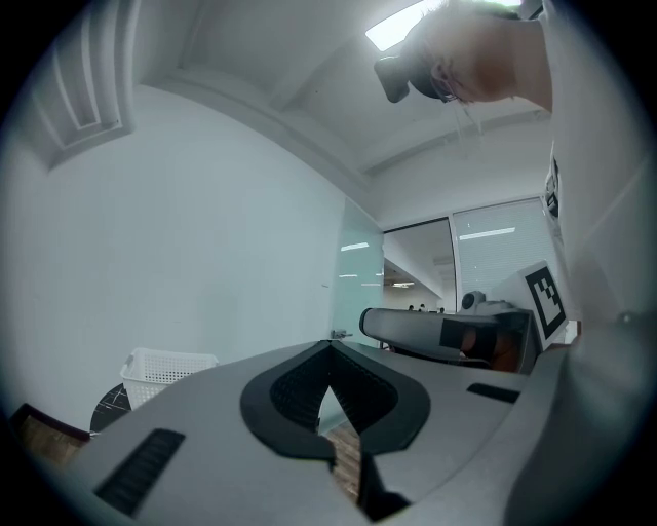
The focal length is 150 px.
estimated depth of the surface at column 187, row 285:
0.7 meters
estimated depth of the surface at column 414, row 208:
1.9 meters
estimated depth of the surface at column 362, row 302:
1.6 meters
